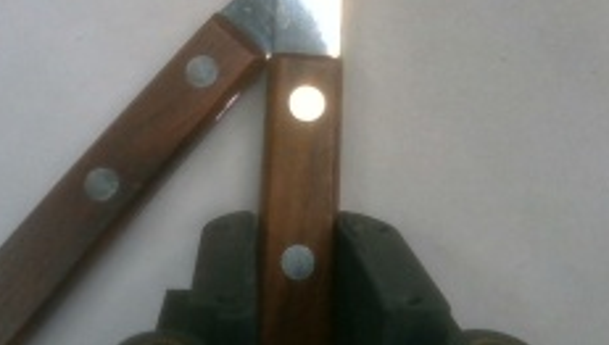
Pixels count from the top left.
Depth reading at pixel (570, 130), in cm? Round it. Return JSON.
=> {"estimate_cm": 12}
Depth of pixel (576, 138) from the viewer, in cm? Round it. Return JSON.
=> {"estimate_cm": 12}
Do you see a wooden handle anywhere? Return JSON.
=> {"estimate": true}
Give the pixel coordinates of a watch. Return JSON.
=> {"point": null}
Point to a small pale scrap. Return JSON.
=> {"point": null}
